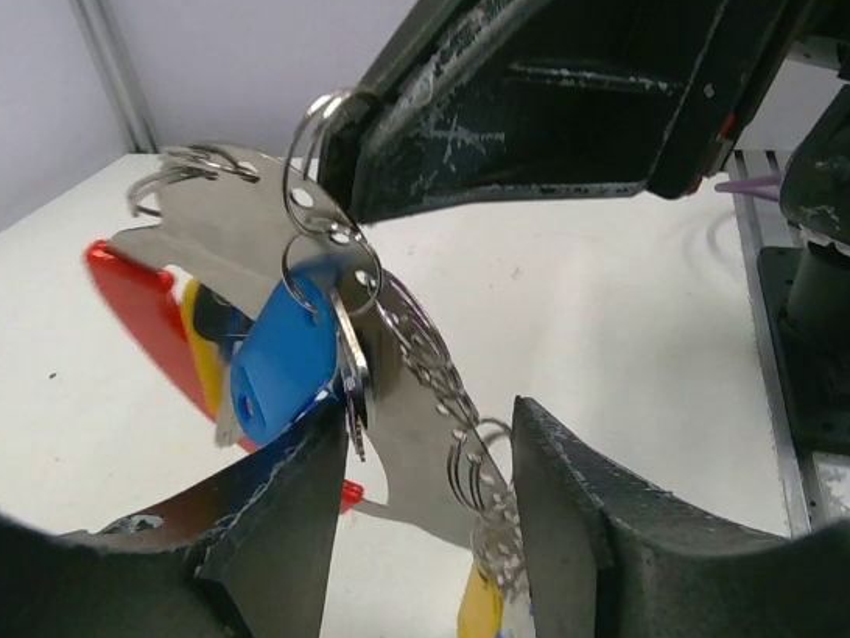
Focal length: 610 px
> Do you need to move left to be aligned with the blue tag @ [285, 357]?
yes
